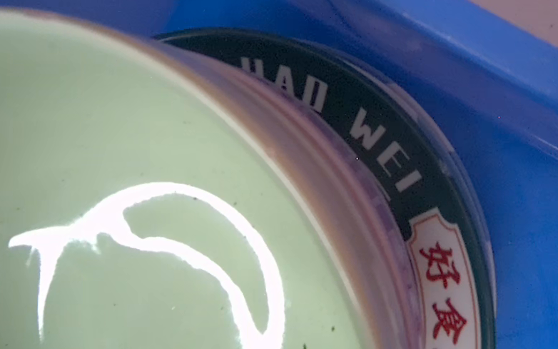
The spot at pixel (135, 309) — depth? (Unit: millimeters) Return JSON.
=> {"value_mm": 141}
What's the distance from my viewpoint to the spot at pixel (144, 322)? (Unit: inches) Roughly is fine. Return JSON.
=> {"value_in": 6}
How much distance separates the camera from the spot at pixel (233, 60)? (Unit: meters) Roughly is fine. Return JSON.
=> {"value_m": 0.18}
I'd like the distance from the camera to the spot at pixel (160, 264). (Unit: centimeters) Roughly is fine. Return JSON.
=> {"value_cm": 14}
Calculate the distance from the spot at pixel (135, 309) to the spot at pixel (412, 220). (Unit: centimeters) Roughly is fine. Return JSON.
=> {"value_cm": 9}
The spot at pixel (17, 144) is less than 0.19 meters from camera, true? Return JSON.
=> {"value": true}
